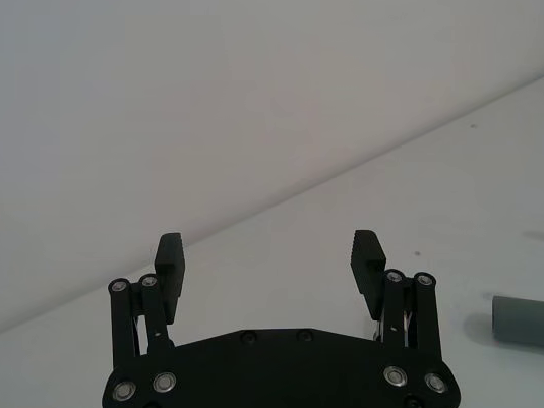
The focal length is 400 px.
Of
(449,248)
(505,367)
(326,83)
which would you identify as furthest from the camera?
(326,83)

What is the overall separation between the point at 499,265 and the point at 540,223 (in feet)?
0.257

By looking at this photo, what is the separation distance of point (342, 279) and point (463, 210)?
142 millimetres

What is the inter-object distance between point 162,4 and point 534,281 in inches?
14.20

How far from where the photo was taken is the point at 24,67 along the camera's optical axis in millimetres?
293

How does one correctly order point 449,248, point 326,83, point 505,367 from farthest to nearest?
point 326,83
point 449,248
point 505,367

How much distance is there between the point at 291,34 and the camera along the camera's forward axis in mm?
406

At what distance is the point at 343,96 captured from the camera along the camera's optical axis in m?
0.481

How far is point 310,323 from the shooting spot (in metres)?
0.297

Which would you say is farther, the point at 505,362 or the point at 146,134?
the point at 146,134

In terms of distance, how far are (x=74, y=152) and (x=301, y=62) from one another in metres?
0.246

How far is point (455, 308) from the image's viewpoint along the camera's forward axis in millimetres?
283

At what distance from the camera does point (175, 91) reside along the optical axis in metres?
0.357

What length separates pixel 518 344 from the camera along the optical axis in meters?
0.257

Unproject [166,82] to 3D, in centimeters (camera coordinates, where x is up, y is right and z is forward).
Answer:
(10.8, -9.4, 35.0)

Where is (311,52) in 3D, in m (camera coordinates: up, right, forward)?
(0.163, 0.042, 0.430)

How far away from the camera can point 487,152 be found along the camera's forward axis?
0.477 m

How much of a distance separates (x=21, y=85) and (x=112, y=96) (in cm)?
6.7

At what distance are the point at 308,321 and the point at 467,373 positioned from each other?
0.106 m

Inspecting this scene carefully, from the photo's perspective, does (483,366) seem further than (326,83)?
No

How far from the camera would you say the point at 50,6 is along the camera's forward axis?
0.283 meters

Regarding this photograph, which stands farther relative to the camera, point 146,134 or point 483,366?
point 146,134

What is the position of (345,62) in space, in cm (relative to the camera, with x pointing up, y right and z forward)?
(16.4, 8.4, 46.3)
